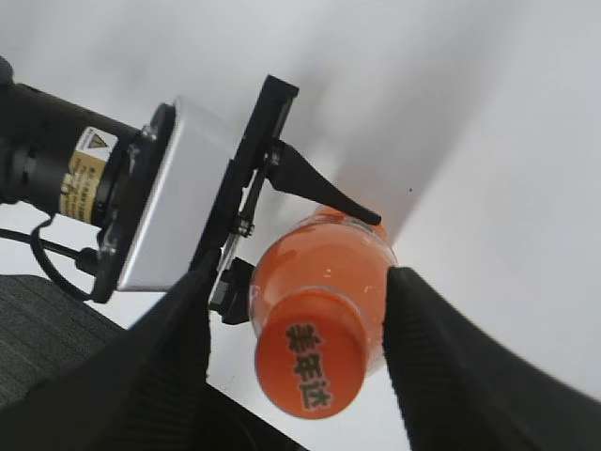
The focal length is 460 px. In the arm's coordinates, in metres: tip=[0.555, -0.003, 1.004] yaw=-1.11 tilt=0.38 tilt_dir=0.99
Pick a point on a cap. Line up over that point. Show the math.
Cap: pixel (309, 364)
Going straight down, the gripper lands at: (300, 300)
Offset right in the image ≈ 0.004 m
Offset up in the image ≈ -0.015 m
Image right, in the arm's axes = (cos(yaw), sin(yaw)) = (cos(-1.11), sin(-1.11)) = (0.445, -0.896)
Image up, in the arm's axes = (-sin(yaw), cos(yaw)) = (0.896, 0.445)
Move = offset right · image right + offset up · image up = 0.004 · (0.445, -0.896) + (-0.015) · (0.896, 0.445) = (-0.012, -0.010) m
Target = tip + move = (0.555, -0.003) + (-0.012, -0.010) = (0.543, -0.013) m
Length of the move = √((-0.012)² + (-0.010)²) = 0.016 m
Already lined up (within 0.02 m)? 0.016 < 0.02, so yes
